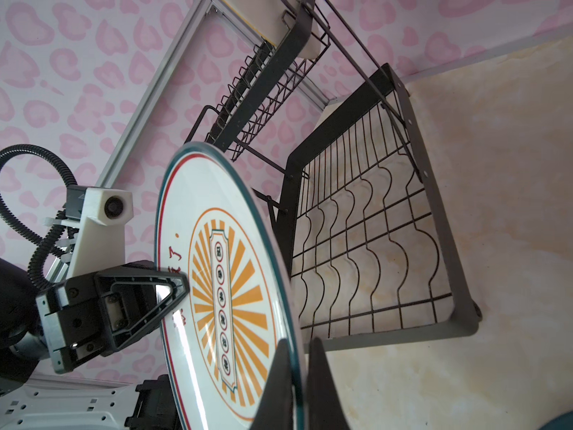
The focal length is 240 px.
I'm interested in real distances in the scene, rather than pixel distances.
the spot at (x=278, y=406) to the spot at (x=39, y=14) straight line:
32 inches.
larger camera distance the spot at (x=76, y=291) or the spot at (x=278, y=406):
The spot at (x=76, y=291).
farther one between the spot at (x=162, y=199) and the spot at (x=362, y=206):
The spot at (x=362, y=206).
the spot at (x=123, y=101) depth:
24 inches.
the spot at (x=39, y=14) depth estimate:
21 inches.
